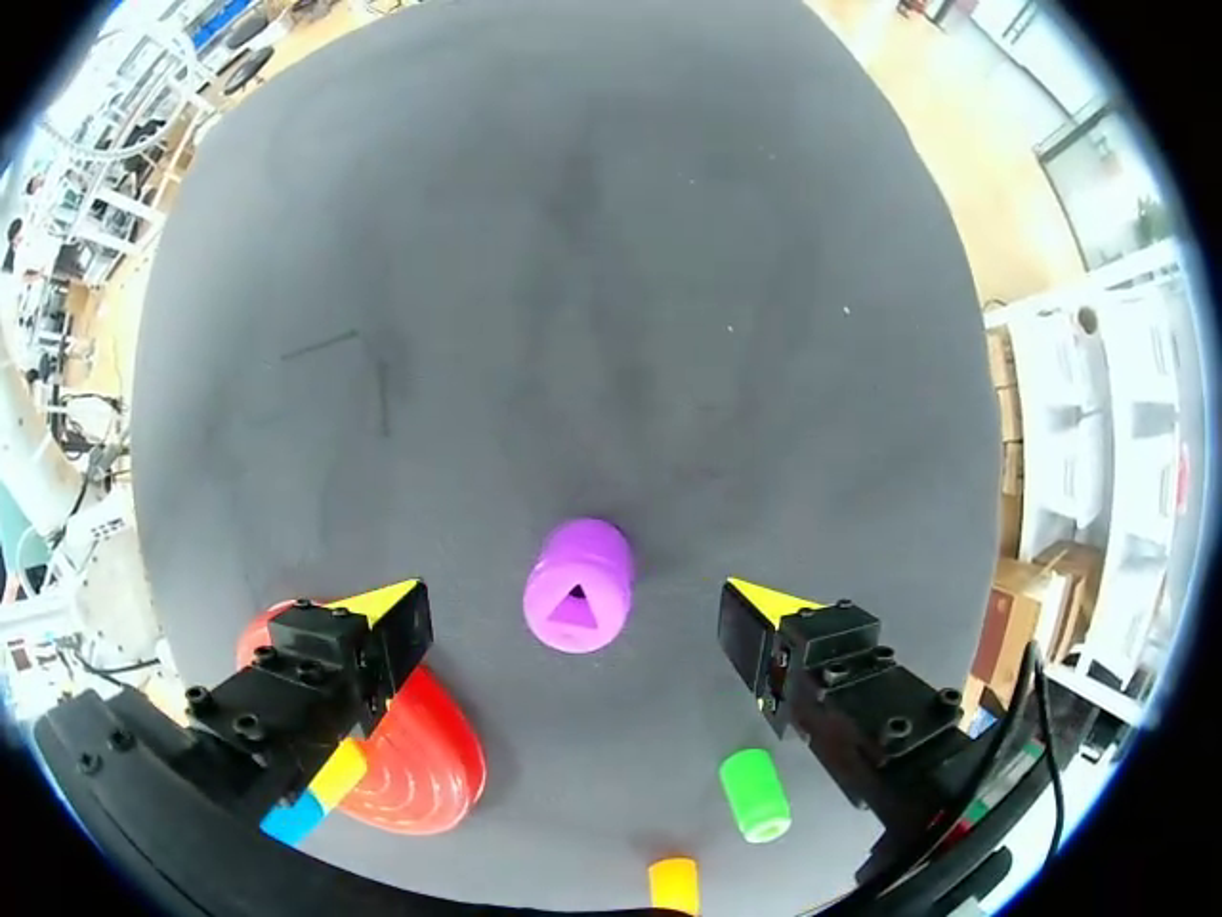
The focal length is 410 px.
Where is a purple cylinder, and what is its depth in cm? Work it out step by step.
Location: (579, 583)
Edges: (526, 586), (631, 586)
Size in pixels = 631 - 526 = 105 px
Actual size ≈ 3.1 cm
Distance from the camera = focal length · actual size / size in pixels = 410 · 3.1 / 105 = 12.1 cm
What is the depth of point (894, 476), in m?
0.146
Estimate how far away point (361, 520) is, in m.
0.167
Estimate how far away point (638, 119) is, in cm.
15.2
